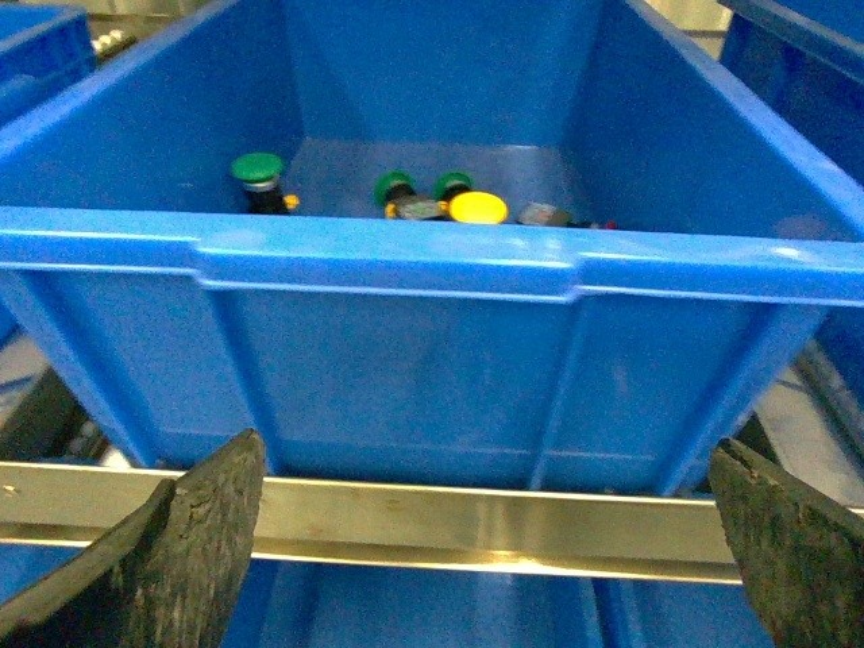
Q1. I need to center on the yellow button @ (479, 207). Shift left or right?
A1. right

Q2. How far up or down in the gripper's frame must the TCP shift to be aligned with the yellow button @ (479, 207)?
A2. down: 64 mm

